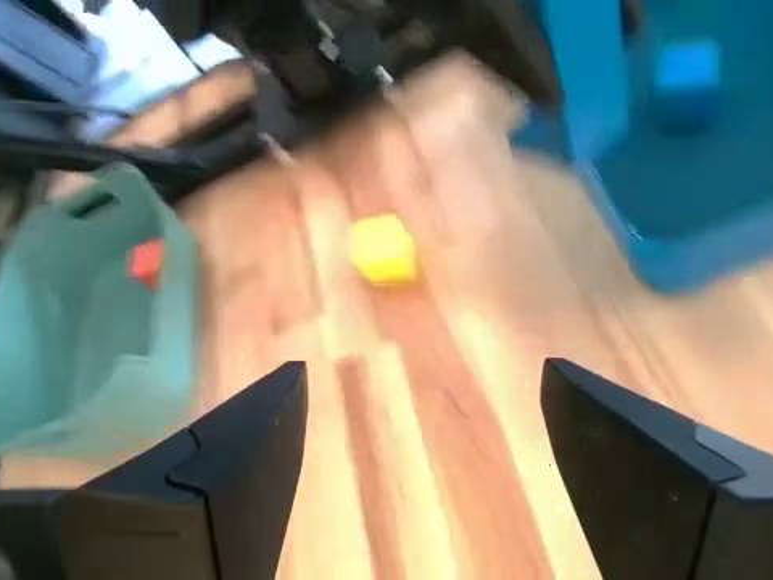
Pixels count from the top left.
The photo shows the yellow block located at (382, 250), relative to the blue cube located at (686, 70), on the left.
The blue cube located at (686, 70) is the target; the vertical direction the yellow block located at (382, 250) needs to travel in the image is up.
